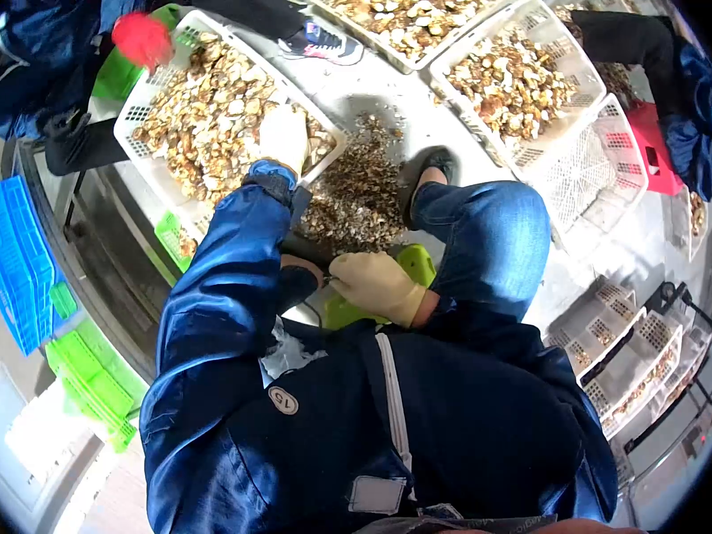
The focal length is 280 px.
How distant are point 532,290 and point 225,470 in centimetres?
38.2

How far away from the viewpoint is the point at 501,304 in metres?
0.33

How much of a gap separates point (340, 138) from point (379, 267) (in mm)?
216

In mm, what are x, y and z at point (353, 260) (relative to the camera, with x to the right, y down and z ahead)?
(-4, -8, 372)

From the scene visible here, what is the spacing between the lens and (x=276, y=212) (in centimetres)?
33.9

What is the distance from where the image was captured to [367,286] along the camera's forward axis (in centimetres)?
35.5

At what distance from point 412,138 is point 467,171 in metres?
0.18

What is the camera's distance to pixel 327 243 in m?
0.82

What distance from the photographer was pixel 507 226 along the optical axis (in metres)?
0.28

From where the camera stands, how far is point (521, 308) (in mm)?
329

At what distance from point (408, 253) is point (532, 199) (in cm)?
51.4

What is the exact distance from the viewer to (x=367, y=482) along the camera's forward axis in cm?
11.8

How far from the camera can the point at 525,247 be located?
27.5 cm

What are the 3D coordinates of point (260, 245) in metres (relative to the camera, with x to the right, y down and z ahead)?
(-0.114, -0.025, 0.314)

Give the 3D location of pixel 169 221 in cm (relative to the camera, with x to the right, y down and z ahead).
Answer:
(-65.1, -15.5, 78.9)

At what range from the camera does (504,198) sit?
28.4cm
